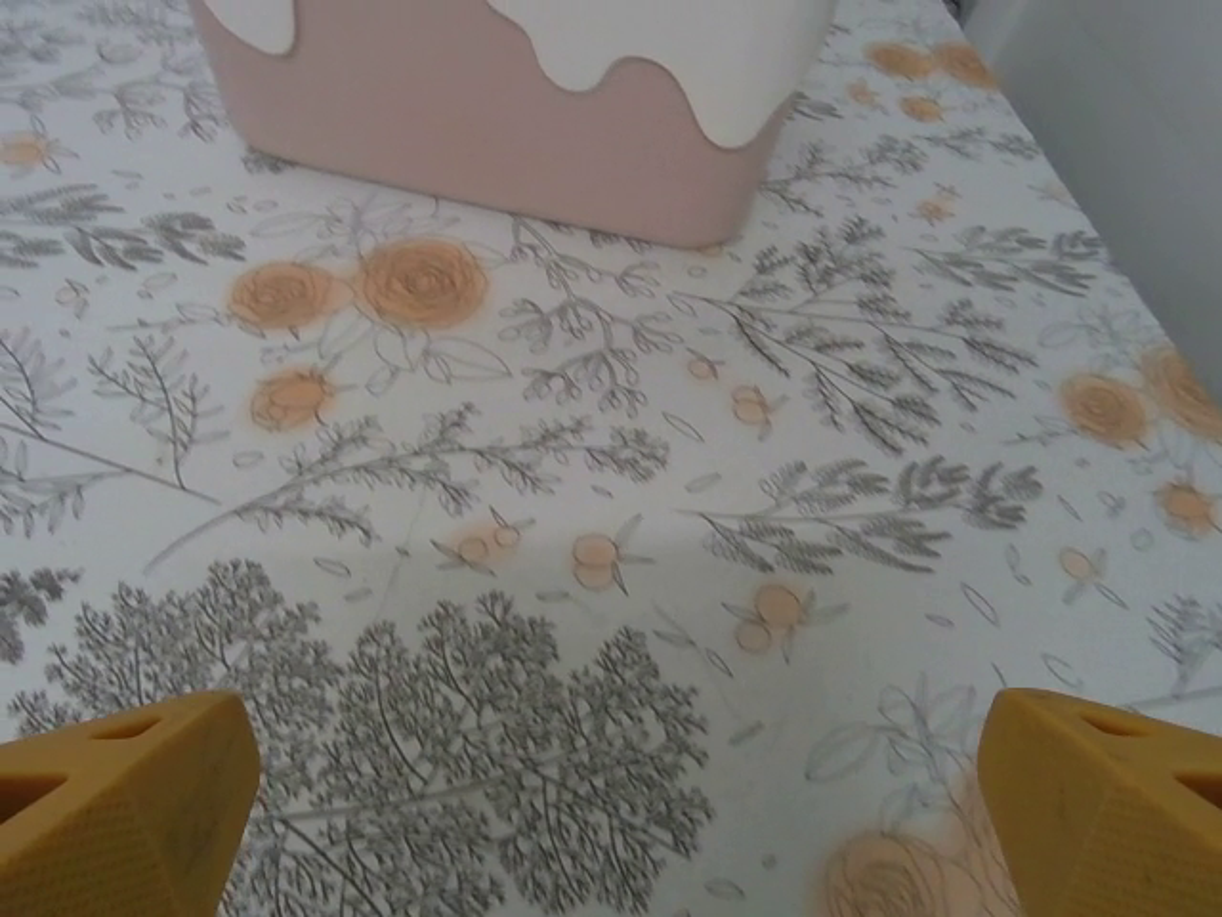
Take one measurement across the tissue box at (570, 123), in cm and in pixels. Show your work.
Real size: about 16.9 cm
Edges: (233, 123), (781, 123)
Size in the image = 781 - 233 = 548 px
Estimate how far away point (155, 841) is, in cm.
7.6
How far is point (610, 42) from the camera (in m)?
0.195
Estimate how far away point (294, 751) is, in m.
0.157
